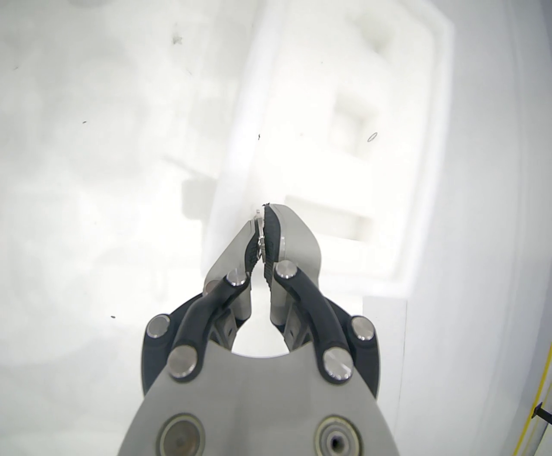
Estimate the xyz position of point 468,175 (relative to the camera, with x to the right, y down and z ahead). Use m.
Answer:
(1.086, -0.241, 1.042)

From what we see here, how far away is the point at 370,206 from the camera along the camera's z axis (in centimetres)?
20.8

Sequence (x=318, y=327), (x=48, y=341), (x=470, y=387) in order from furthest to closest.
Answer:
(x=470, y=387), (x=48, y=341), (x=318, y=327)

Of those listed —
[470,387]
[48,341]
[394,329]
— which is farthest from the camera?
[470,387]

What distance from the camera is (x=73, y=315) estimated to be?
0.19 metres

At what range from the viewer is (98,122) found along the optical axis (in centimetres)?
17.4

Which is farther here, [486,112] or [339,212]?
[486,112]

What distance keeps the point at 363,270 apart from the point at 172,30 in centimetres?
28.9

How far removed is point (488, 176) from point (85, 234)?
5.580 ft

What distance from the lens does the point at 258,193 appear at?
0.17 metres

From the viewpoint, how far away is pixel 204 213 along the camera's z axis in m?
0.20

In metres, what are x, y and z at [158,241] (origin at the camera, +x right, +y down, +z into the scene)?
(-0.103, 0.019, 0.196)

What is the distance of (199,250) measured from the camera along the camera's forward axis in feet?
0.67

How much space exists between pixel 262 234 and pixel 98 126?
0.18 meters

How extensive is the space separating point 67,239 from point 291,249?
8.13 inches

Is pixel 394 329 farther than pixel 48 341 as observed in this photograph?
Yes

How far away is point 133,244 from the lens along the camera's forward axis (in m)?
0.19

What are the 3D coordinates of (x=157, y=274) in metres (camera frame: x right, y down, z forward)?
(-0.107, 0.052, 0.199)

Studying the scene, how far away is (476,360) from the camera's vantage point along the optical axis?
1206 mm

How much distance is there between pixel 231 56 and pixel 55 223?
0.719 feet

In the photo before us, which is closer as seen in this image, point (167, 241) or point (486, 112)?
point (167, 241)

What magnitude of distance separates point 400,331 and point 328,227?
119.4 centimetres

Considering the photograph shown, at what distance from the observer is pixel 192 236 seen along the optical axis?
0.20m
